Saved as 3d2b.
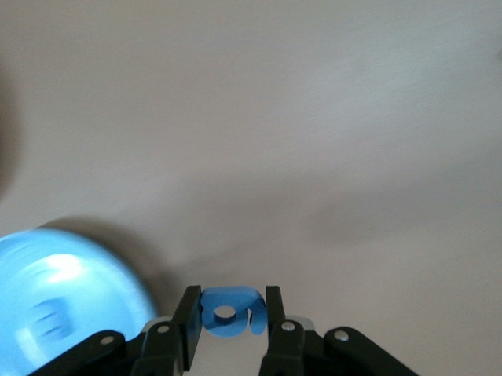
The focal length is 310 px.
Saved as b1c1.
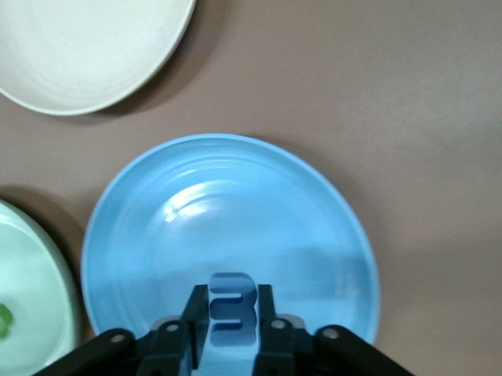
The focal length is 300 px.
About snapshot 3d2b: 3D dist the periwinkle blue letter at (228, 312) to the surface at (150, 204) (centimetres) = 13
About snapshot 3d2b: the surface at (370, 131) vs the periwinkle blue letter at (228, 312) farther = surface at (370, 131)
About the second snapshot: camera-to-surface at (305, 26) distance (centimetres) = 20
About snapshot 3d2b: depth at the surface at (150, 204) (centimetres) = 25
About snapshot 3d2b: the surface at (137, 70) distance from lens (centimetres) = 24
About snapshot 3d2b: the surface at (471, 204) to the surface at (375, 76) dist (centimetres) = 12
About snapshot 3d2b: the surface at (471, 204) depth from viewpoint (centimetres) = 22
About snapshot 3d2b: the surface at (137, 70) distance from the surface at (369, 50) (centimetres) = 17
